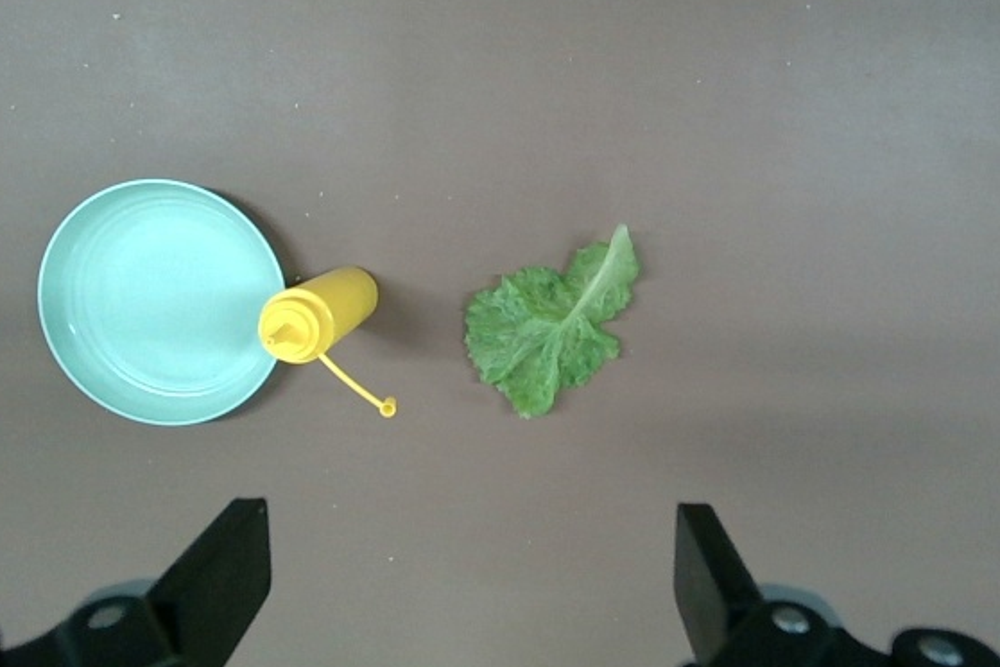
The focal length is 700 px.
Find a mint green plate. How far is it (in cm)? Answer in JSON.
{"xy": [158, 277], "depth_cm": 56.4}
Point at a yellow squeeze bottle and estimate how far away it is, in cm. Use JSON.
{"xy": [307, 318], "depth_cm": 42.0}
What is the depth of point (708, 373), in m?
0.579
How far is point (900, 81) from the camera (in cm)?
54.8
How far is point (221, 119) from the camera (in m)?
0.552
